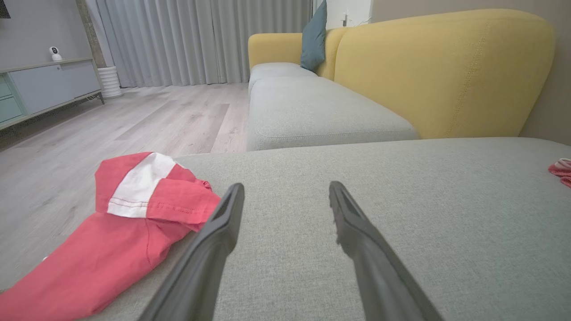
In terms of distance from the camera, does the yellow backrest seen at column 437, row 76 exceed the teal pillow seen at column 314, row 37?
no
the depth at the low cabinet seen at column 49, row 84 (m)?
1.755 m
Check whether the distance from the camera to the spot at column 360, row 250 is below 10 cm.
yes
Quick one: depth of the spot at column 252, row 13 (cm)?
314.2 cm
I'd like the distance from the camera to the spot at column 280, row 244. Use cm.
25.0 cm
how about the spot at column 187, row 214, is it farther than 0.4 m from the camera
no
